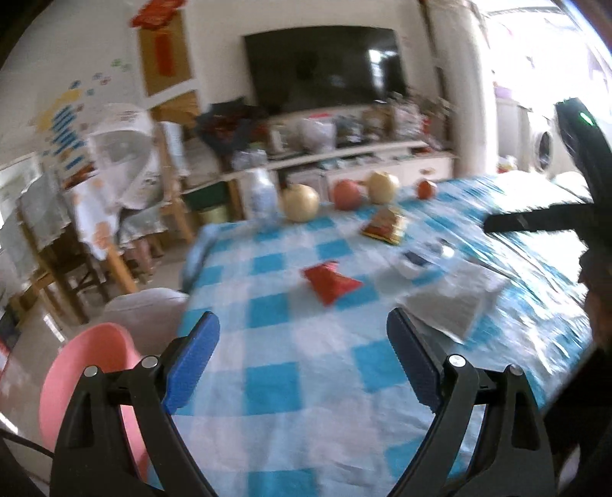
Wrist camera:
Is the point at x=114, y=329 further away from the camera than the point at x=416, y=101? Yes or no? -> no
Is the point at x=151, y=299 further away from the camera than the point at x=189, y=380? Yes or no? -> yes
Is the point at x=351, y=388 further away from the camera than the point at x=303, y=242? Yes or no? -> no
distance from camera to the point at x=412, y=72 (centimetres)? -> 140.0
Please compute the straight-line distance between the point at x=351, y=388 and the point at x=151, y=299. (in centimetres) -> 34.4
